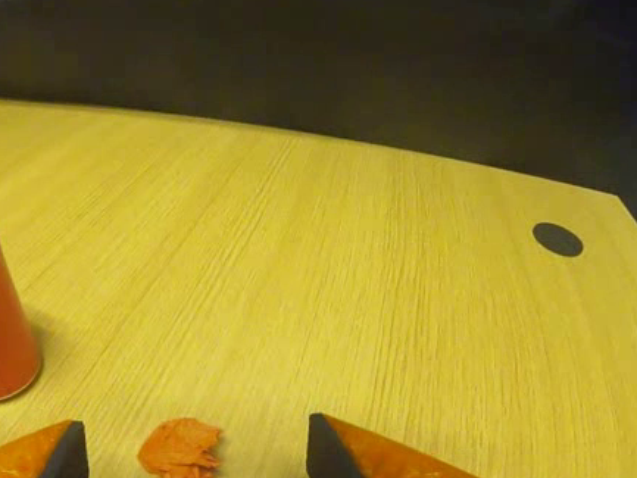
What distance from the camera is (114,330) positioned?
0.836ft

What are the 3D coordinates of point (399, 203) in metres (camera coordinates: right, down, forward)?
(0.076, -0.036, 0.429)

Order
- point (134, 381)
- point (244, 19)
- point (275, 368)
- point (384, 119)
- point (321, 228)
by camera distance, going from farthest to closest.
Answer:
point (384, 119), point (244, 19), point (321, 228), point (275, 368), point (134, 381)

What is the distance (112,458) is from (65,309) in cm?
11.9

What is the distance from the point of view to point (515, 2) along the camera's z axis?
371mm

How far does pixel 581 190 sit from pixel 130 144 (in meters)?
0.530

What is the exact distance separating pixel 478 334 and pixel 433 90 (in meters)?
0.292

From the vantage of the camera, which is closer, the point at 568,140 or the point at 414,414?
the point at 414,414

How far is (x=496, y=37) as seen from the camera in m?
0.403

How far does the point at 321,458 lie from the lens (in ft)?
0.458

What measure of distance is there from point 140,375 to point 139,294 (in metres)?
0.070

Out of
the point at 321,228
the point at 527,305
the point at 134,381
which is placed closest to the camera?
the point at 134,381

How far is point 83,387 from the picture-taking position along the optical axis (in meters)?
0.217

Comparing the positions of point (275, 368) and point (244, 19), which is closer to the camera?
point (275, 368)

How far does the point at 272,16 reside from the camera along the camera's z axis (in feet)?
1.376

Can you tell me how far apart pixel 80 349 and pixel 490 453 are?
0.242 meters

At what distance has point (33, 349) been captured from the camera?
0.675ft

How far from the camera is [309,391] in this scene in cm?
24.5

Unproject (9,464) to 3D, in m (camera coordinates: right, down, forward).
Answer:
(-0.079, 0.073, 0.094)

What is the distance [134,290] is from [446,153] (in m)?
0.386

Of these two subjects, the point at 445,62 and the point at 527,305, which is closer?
the point at 527,305

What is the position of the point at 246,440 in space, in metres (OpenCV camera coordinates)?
(-0.030, 0.114, 0.212)

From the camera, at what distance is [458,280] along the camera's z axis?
13.66 inches
